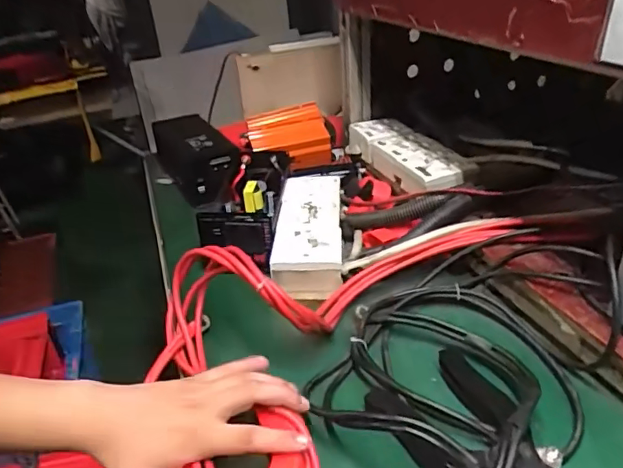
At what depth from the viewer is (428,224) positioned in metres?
0.661

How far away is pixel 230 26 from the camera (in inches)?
79.29

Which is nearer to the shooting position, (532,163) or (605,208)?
(605,208)

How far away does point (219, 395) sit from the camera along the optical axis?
1.447 ft

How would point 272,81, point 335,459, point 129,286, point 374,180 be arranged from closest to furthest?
point 335,459 → point 374,180 → point 272,81 → point 129,286

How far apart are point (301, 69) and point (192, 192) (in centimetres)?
39.5

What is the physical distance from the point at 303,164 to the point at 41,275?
1.471 meters

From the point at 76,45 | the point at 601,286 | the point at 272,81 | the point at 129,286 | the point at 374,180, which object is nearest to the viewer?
the point at 601,286

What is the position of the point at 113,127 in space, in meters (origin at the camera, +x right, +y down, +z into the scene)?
(-0.799, -0.430, 2.088)

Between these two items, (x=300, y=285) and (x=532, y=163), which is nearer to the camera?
(x=300, y=285)

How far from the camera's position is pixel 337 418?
43.3cm

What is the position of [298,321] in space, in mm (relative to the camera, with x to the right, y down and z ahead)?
(-13, 89, 529)

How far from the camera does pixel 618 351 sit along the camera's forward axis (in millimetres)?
456

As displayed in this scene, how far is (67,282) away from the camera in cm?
194.6

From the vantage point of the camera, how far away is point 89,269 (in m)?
2.030

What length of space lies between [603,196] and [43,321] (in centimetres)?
139.9

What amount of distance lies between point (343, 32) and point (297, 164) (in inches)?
8.84

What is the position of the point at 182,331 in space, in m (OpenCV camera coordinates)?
(-0.137, 0.104, 0.553)

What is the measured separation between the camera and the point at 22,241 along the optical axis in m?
2.043

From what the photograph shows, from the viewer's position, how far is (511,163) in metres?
0.744

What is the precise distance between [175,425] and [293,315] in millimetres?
157

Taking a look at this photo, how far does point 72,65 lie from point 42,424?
1637mm

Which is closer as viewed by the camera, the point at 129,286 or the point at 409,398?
the point at 409,398
